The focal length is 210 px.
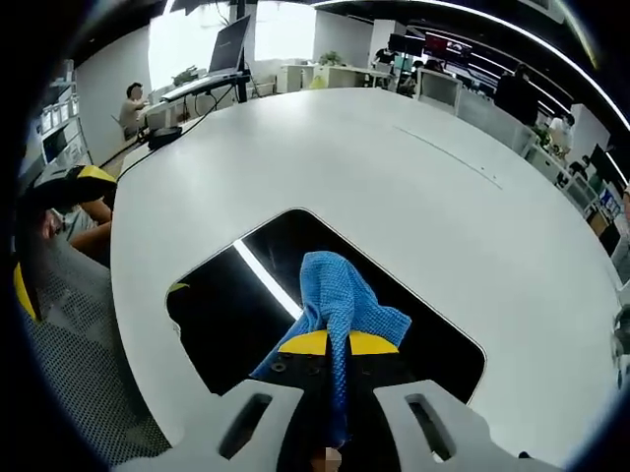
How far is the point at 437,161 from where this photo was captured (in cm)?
31.9

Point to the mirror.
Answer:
[236, 315]

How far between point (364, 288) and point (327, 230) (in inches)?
2.93

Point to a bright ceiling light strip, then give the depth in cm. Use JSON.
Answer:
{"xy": [266, 280], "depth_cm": 15.0}

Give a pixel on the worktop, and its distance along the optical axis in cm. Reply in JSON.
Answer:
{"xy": [394, 187], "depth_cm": 24.6}

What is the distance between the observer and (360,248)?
0.180 metres

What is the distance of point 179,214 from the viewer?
0.196 metres

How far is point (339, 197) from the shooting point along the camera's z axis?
0.224 meters

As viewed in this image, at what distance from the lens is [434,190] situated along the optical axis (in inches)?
10.00

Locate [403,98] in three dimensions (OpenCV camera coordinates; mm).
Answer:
(356, -657, 764)

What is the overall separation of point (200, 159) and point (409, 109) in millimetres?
683

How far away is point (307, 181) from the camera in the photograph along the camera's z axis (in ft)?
0.788

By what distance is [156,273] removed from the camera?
0.478 ft

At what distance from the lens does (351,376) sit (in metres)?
0.067

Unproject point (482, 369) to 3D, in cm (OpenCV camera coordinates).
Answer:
(12.1, 10.2, 10.2)

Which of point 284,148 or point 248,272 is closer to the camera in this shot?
point 248,272

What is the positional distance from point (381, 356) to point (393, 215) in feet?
0.531

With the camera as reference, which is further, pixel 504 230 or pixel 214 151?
pixel 214 151

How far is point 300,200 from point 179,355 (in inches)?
7.38

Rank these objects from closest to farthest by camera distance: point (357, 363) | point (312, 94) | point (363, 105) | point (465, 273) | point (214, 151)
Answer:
point (357, 363) < point (465, 273) < point (214, 151) < point (363, 105) < point (312, 94)

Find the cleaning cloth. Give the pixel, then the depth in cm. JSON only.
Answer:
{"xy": [338, 300], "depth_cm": 11.3}
